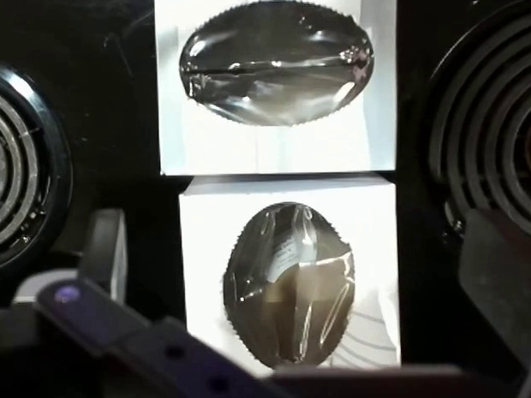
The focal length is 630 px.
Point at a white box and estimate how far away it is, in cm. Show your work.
Location: (350, 201)
Opposite edges: (184, 277), (396, 270)
Apparent span = sqrt((396 - 184)**2 + (277 - 270)**2) = 212 px
Real span ~ 11.0 cm
Distance = focal length * real span / apparent span = 630 * 11.0 / 212 = 32.7 cm
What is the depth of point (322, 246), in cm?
32.4
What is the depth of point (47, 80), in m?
0.46
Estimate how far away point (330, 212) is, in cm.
32.3
